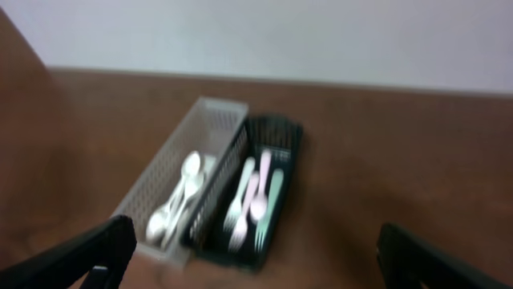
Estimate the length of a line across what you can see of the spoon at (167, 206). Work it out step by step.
Physical size ≈ 19.5 cm
Edges: (148, 240), (198, 153)
Size in pixels = √((198 − 148)² + (240 − 153)²) = 100 px
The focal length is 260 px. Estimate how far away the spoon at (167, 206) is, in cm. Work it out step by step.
Depth = focal length × physical size ÷ size in pixels = 260 × 19.5 ÷ 100 = 50.7 cm
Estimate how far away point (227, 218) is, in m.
0.476
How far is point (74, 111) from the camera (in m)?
0.762
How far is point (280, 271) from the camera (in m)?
0.413
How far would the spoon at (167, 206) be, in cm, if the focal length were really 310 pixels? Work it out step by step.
Depth = focal length × physical size ÷ size in pixels = 310 × 19.5 ÷ 100 = 60.5 cm
